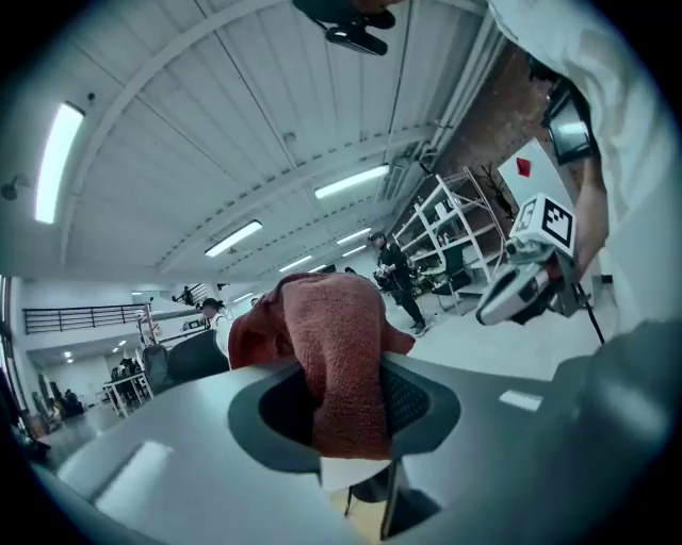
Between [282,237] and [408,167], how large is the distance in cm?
342.6

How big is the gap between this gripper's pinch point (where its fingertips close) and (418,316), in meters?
2.57

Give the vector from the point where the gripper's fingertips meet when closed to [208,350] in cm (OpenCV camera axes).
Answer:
(-50.5, 23.9, 35.7)

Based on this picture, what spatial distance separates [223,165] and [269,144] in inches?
24.19

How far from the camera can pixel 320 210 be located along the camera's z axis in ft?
11.84

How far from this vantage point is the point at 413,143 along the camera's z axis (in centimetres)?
231.3

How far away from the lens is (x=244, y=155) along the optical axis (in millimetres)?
1501

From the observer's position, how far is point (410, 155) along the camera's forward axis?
255.8 cm

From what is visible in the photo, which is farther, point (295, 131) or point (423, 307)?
point (423, 307)

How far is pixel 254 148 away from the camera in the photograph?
147.3cm

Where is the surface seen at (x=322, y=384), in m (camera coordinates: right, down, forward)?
(-0.009, 0.053, 0.067)

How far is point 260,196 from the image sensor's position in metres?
2.11

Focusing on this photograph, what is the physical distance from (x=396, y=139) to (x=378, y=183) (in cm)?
140.9

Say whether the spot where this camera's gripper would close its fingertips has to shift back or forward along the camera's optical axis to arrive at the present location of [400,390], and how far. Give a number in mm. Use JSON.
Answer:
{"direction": "back", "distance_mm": 45}

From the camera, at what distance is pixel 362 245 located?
5.33 metres

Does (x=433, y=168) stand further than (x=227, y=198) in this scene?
Yes

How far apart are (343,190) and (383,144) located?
4.351 ft

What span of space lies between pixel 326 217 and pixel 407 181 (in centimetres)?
219.6

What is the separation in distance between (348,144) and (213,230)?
2505 millimetres

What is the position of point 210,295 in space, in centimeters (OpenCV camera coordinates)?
(-357.3, 61.6, 368.4)

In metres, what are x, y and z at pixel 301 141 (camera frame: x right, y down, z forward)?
(-0.502, -1.672, 1.663)

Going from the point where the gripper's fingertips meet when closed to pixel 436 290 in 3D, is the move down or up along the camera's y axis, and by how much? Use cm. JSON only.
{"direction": "down", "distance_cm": 23.8}

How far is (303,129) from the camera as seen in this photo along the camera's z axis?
1505mm

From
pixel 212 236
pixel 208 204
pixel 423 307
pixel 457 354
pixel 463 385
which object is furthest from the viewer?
pixel 423 307

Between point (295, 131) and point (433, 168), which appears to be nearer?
point (295, 131)

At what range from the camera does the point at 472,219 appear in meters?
2.35

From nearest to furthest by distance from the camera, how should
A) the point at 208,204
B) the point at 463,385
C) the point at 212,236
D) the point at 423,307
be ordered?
the point at 463,385 < the point at 208,204 < the point at 212,236 < the point at 423,307
